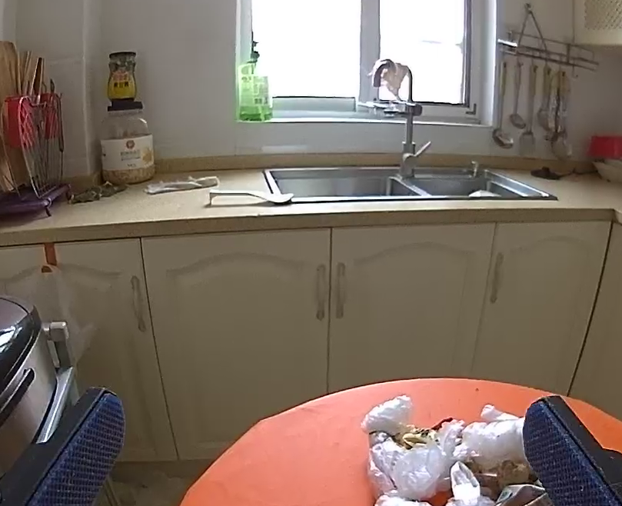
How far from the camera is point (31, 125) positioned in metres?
1.130

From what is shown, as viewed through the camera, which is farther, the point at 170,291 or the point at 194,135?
the point at 194,135

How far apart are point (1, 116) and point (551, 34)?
1830mm

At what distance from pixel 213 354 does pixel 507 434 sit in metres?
0.841

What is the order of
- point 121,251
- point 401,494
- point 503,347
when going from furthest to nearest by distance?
point 503,347 > point 121,251 > point 401,494

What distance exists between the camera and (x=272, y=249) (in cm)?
109.8

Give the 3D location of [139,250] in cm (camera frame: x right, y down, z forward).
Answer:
(-37.6, -0.5, 103.7)

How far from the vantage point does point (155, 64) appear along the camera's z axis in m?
1.382

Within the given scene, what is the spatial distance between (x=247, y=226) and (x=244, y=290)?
0.154m

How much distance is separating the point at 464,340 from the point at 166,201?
872 millimetres

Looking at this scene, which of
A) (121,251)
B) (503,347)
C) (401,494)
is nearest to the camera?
(401,494)

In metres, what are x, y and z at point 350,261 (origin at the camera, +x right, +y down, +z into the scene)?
(0.091, 0.019, 1.147)

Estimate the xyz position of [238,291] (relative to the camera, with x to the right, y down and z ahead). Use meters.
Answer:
(-0.166, 0.089, 1.120)

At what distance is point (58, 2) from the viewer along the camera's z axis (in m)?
1.168

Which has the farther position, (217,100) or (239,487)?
(217,100)

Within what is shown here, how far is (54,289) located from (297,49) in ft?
3.499

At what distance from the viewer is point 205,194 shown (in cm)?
119.2

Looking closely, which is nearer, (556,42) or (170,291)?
(170,291)

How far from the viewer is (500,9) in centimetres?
148.5

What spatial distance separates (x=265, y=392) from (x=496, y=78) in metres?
1.279

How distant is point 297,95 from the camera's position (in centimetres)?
159.1

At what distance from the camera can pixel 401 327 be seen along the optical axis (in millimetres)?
1248

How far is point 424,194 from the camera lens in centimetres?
123.3
